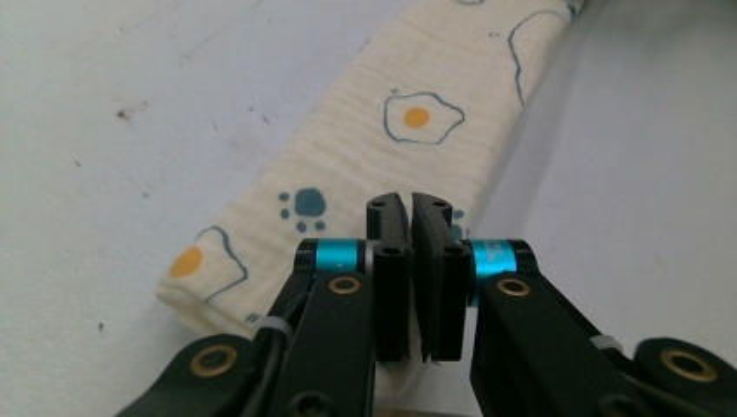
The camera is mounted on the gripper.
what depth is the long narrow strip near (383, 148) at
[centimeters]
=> 12.8 centimeters
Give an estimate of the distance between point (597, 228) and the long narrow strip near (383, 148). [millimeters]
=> 90 millimeters
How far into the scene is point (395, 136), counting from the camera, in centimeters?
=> 13.2 centimeters
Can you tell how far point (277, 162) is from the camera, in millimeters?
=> 114 millimeters
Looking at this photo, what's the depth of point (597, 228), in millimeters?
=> 145 millimeters
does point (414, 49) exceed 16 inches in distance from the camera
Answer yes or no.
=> no
